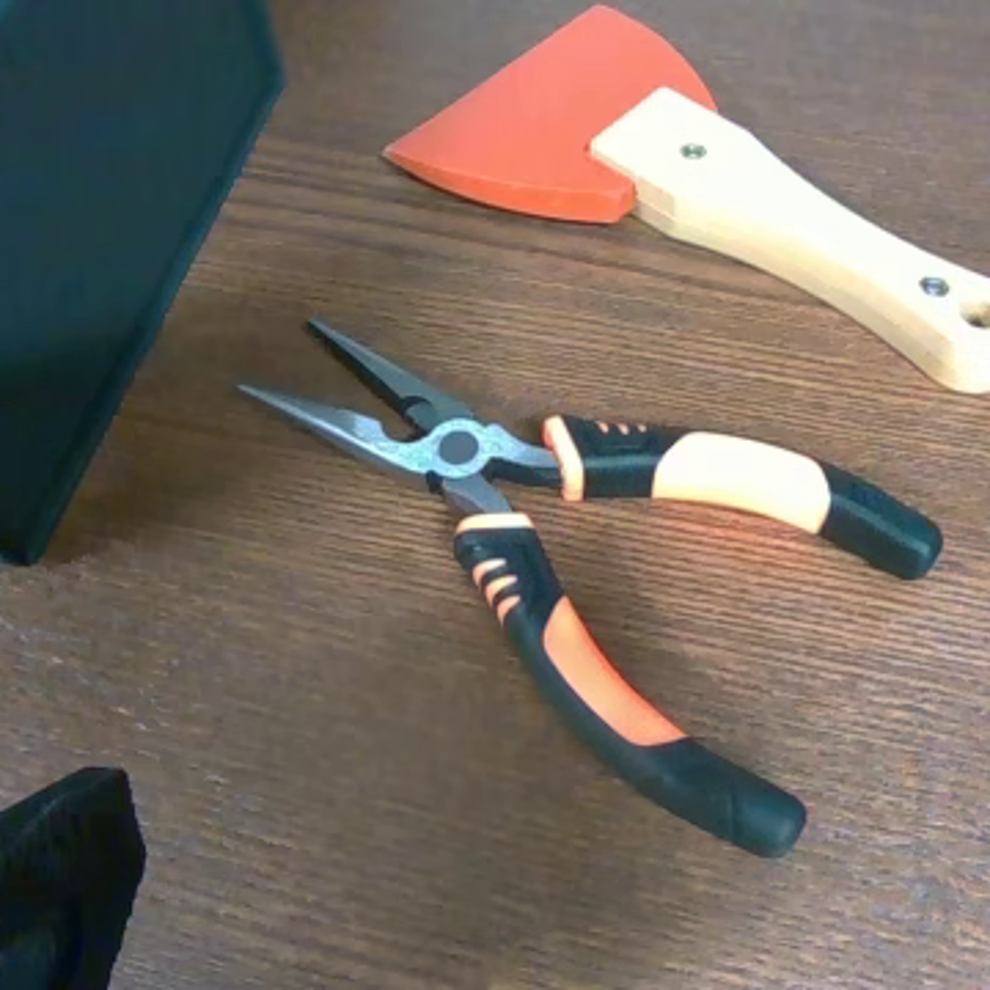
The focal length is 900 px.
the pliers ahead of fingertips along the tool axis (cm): 11.3
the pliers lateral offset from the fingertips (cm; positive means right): 0.8
